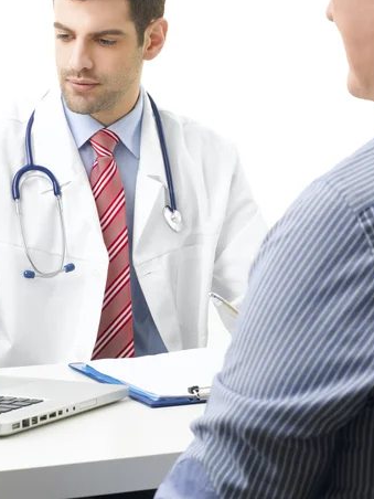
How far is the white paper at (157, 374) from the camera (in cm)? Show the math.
Edge pixels: (91, 367), (225, 351)
Real size ≈ 15.0 cm
Apparent size = √((225 - 91)² + (367 - 351)²) = 135 px
Focal length ≈ 1740 px
Depth = focal length · real size / apparent size = 1740 · 15.0 / 135 = 193.3 cm
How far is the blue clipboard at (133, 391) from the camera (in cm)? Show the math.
Edge pixels: (69, 367), (208, 395)
Real size ≈ 14.9 cm
Apparent size = √((208 - 69)² + (395 - 367)²) = 142 px
Depth = focal length · real size / apparent size = 1740 · 14.9 / 142 = 182.6 cm
